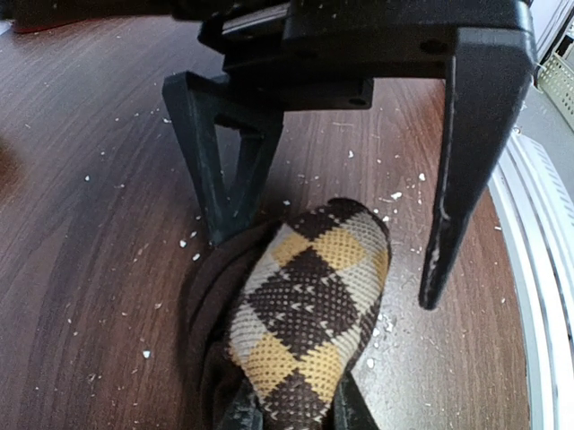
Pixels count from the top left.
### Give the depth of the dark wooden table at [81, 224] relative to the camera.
About 13.2 centimetres from the camera.

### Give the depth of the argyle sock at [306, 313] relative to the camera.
About 7.8 centimetres from the camera.

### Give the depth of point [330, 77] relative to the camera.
About 11.5 centimetres from the camera.

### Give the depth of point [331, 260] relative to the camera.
About 8.8 centimetres from the camera.

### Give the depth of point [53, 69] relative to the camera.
About 21.0 centimetres from the camera.

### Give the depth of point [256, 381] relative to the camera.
About 6.9 centimetres from the camera.

